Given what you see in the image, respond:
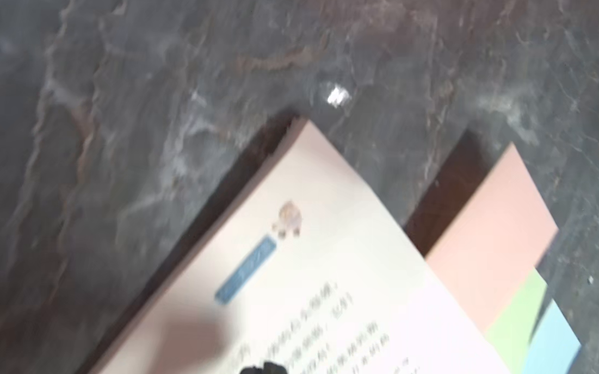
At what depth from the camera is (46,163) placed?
7.7cm

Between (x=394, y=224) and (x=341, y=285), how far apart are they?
26 millimetres

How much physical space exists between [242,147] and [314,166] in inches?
0.88

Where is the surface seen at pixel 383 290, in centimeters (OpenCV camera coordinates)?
(2.8, 3.3, 13.1)

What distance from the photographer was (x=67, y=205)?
0.265 feet

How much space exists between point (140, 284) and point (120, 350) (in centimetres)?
1.6

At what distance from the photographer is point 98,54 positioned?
0.08 meters

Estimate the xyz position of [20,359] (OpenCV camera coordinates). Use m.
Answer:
(-0.066, 0.038, 0.081)

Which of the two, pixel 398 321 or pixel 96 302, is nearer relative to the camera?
pixel 96 302

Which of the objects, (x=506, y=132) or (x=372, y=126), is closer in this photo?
(x=372, y=126)

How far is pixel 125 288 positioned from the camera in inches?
3.58

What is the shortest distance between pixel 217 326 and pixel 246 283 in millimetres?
14

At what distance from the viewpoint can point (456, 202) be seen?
15.3 centimetres

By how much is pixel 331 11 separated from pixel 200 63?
0.04m

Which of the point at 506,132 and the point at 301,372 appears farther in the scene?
the point at 506,132

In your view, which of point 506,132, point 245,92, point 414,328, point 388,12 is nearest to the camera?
point 245,92

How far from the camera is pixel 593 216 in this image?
0.704 ft

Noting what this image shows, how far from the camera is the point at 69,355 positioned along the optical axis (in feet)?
0.28

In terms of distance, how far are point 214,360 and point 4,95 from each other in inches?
3.21

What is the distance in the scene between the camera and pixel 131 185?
0.09m

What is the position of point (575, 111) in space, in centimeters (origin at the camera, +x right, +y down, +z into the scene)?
(13.0, -3.4, 18.7)

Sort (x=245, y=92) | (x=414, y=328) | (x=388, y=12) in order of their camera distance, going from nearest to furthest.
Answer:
(x=245, y=92) < (x=388, y=12) < (x=414, y=328)

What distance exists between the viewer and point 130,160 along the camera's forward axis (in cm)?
8.6
